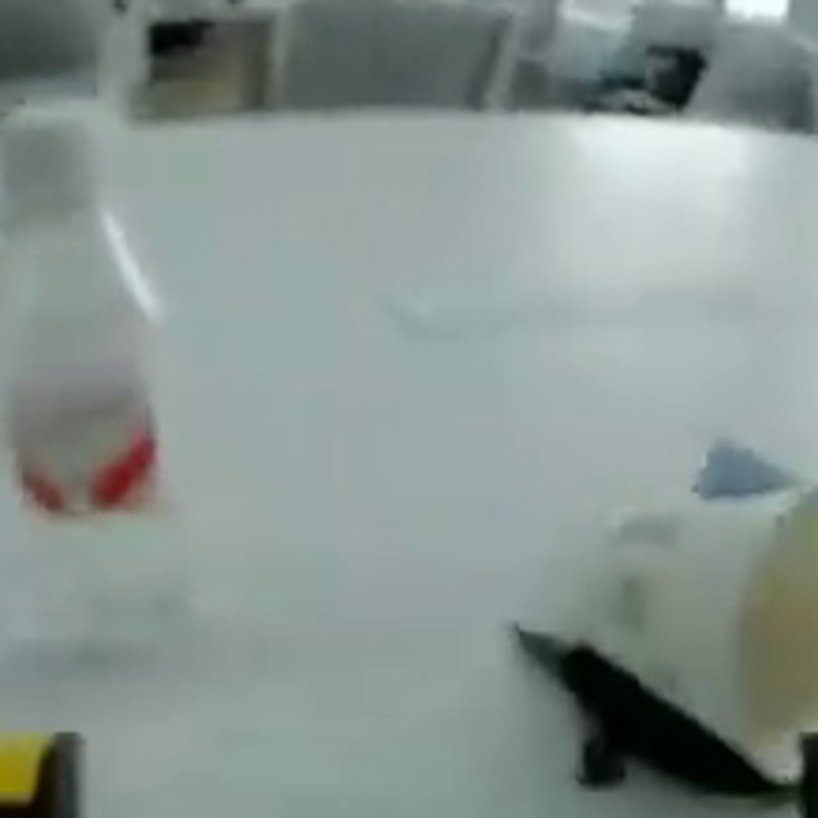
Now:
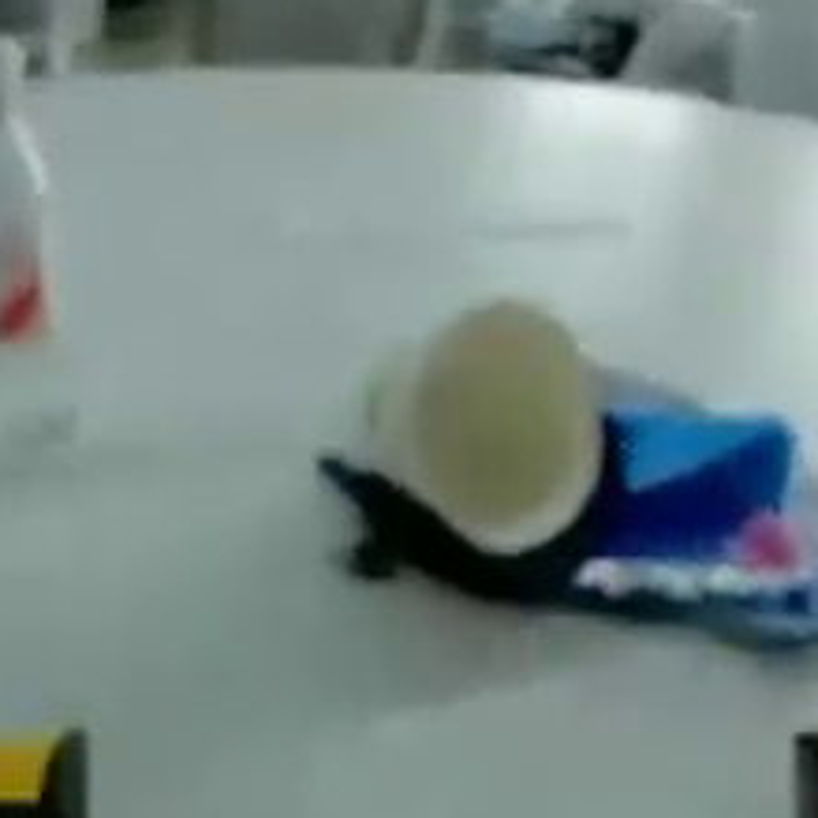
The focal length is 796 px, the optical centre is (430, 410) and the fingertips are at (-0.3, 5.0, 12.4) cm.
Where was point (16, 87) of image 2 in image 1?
[102, 172]
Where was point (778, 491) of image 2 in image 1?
out of view
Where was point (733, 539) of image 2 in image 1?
out of view
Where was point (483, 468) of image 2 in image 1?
[777, 673]
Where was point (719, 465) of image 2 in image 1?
out of view
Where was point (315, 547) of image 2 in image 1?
[532, 752]
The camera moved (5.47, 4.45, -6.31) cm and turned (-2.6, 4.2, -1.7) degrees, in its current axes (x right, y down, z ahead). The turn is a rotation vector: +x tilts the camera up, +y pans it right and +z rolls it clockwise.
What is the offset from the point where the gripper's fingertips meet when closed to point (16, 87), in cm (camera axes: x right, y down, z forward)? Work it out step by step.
Same point in image 1: (102, 172)
Lens distortion: too large to triangulate
Depth by eye ≈ 24.9 cm
Right of the camera ≈ -15.4 cm
Down from the camera ≈ -12.0 cm
From the fingertips = (right, down, depth) - fingertips = (-15.4, -12.0, 24.9) - (-0.3, 5.0, 12.4) = (-15.1, -17.0, 12.5) cm
Between the fingers? no
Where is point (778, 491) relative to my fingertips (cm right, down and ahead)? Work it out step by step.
Same point in image 1: out of view, so can't triangulate
Depth by eye ≈ 30.8 cm
Right of the camera ≈ 14.5 cm
Down from the camera ≈ 3.4 cm
From the fingertips = (right, down, depth) - fingertips = (14.5, 3.4, 30.8) - (-0.3, 5.0, 12.4) = (14.8, -1.6, 18.4) cm
Between the fingers? no
